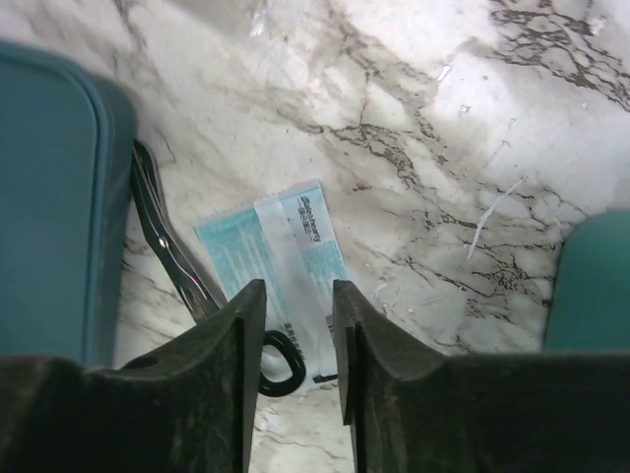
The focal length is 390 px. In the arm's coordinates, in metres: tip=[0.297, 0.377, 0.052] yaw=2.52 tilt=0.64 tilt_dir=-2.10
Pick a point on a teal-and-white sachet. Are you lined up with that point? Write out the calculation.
Teal-and-white sachet: pixel (280, 255)
Going straight down, the gripper lands at: (305, 260)
Error right in the image ≈ -0.012 m
Error up in the image ≈ 0.003 m
Image right, in the arm's axes = (cos(yaw), sin(yaw)) = (cos(2.52), sin(2.52)) = (-0.813, 0.582)
Image up, in the arm's axes = (-sin(yaw), cos(yaw)) = (-0.582, -0.813)
Move = error right × image right + error up × image up = -0.012 × (-0.813, 0.582) + 0.003 × (-0.582, -0.813) = (0.008, -0.009) m
New position = tip + move = (0.297, 0.377) + (0.008, -0.009) = (0.305, 0.368) m
Length of the move = √(0.008² + (-0.009)²) = 0.012 m
Lined up (within 0.02 m)? 0.012 < 0.02, so yes
